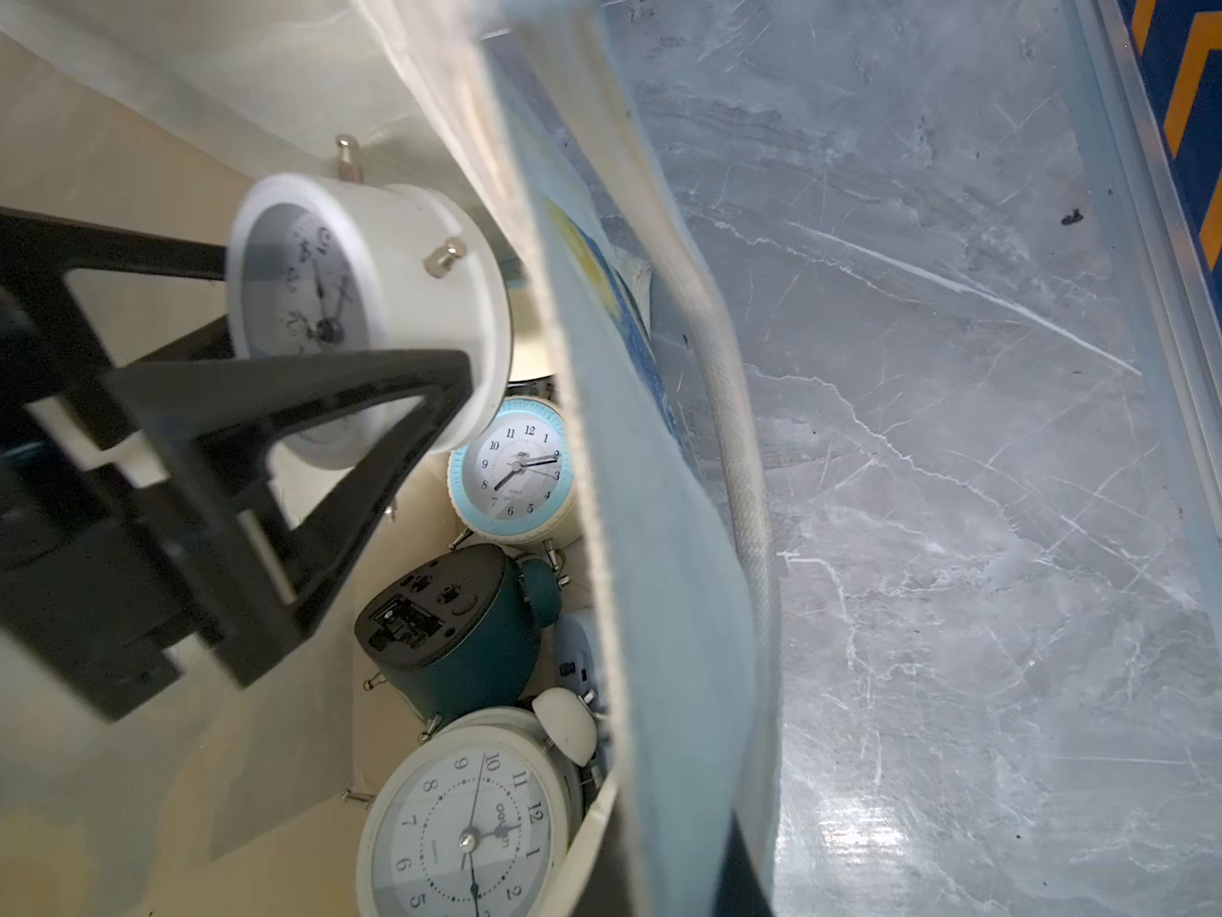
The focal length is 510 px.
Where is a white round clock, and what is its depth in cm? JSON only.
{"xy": [334, 284], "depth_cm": 15.6}
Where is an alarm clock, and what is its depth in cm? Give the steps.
Location: (451, 628)
Endpoints: (424, 564), (520, 692)
Apparent size = √((520 − 424)² + (692 − 564)²) = 160 px
Real size ≈ 8.9 cm
Distance from the camera = focal length × real size / apparent size = 510 × 8.9 / 160 = 28.4 cm
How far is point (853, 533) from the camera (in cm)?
32.2
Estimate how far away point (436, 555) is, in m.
0.327
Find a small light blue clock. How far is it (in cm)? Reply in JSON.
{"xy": [512, 475], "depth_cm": 28.7}
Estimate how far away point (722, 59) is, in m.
0.388
